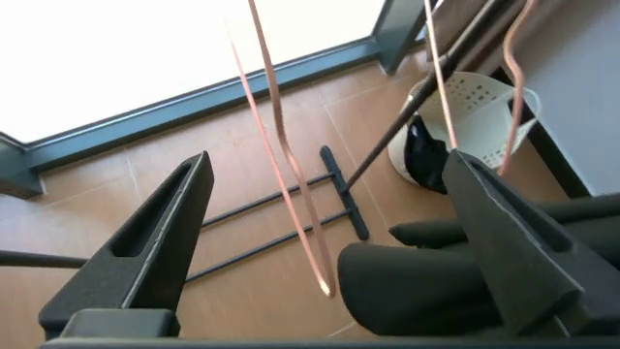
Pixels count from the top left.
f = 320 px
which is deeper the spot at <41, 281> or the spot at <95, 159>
It's the spot at <95, 159>.
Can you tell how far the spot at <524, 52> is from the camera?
About 1.293 m from the camera.
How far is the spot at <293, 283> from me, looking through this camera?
The depth is 1.102 m.
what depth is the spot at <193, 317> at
1.035 m or so.
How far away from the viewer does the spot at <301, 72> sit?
I'd estimate 1.374 m.
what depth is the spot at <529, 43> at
It's about 1.259 m away.
